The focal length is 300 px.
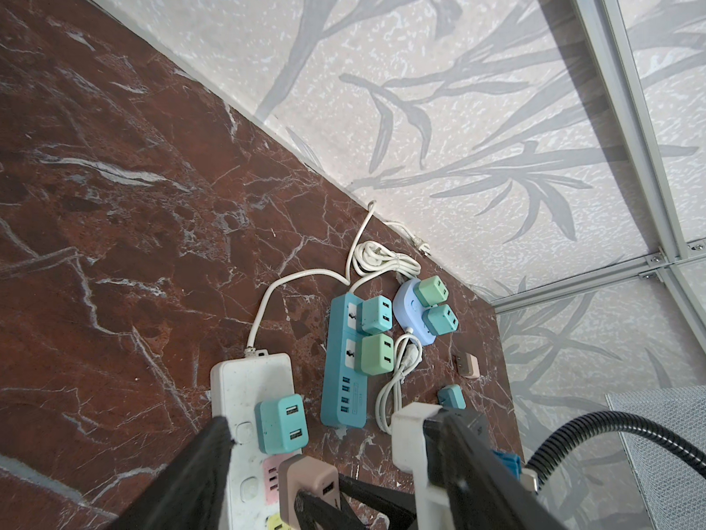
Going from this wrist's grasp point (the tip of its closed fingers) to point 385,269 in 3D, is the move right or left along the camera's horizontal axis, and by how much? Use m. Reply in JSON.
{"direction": "right", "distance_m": 0.063}

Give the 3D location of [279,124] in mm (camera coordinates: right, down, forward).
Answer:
(-125, -221, 493)

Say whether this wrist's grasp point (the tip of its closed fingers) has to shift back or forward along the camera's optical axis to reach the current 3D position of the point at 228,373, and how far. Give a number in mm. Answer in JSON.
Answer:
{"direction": "forward", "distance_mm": 178}

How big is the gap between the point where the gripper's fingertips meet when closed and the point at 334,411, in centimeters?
27.7

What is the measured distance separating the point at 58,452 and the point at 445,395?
510 millimetres

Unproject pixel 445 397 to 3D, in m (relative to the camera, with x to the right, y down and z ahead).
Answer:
(0.161, 0.219, 0.537)

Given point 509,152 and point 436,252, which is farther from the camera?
point 436,252

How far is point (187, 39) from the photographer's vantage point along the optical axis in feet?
1.30

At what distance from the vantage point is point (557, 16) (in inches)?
14.77

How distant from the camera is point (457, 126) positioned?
1.617 ft

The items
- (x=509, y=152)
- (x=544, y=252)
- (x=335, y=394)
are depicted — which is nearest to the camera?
(x=335, y=394)

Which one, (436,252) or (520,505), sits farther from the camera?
(436,252)

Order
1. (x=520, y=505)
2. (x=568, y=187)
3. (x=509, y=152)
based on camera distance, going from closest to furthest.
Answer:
(x=520, y=505) < (x=509, y=152) < (x=568, y=187)

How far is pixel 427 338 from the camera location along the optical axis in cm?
53.4

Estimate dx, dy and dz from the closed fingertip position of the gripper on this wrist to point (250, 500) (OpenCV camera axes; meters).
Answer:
(-0.082, 0.139, 0.158)

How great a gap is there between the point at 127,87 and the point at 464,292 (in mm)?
756

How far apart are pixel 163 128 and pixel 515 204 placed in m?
0.62

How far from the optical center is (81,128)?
28.0 cm

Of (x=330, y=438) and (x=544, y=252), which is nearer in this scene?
(x=330, y=438)

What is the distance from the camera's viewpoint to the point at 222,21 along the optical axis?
383 millimetres

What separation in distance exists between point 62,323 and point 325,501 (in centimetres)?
24.3

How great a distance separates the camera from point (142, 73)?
347mm

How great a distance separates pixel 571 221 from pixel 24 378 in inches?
33.28

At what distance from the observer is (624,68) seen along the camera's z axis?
14.87 inches

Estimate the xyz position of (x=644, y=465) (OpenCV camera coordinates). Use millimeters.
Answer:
(515, 332, 557)

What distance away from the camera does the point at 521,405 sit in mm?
798

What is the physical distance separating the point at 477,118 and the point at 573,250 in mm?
446
